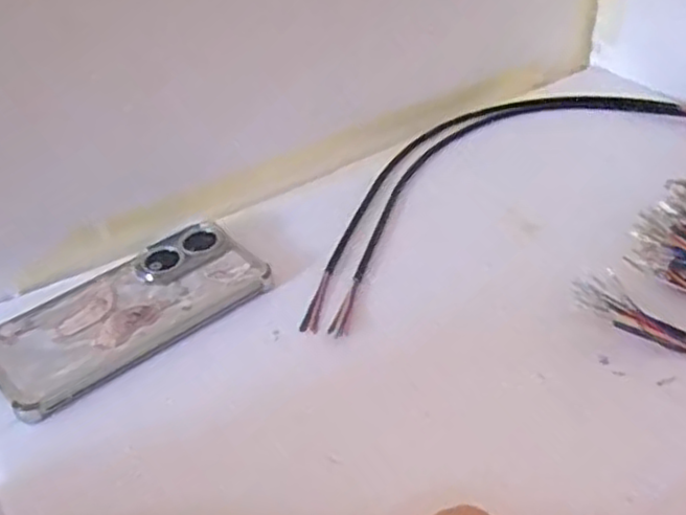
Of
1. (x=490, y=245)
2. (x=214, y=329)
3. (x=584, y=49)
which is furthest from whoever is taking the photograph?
(x=584, y=49)

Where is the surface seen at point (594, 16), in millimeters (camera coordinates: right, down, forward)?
(214, -206, 637)

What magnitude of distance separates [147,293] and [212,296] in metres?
0.04

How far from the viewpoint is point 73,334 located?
418 millimetres

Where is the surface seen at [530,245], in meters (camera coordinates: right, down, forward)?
(0.120, -0.008, 0.479)

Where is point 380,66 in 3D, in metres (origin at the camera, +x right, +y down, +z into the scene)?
(0.028, -0.142, 0.554)

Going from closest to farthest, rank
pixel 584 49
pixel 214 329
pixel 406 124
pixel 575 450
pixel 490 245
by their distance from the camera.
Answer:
pixel 575 450 → pixel 214 329 → pixel 490 245 → pixel 406 124 → pixel 584 49

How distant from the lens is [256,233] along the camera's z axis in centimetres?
48.7

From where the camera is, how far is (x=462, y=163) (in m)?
0.55

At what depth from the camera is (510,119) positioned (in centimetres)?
59.3

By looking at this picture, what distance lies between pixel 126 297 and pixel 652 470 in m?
0.30

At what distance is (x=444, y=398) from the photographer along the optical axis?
39.4 centimetres

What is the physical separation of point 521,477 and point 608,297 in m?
0.13

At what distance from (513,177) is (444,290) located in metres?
0.12

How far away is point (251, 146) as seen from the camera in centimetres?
51.6

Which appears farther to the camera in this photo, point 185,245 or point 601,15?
point 601,15

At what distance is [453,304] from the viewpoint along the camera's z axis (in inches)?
17.49

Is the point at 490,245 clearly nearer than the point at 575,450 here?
No

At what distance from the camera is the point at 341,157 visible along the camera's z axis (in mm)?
555

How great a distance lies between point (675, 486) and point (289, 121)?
1.080 feet

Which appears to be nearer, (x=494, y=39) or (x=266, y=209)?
(x=266, y=209)

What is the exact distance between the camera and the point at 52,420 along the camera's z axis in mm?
385

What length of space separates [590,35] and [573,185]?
0.20 m
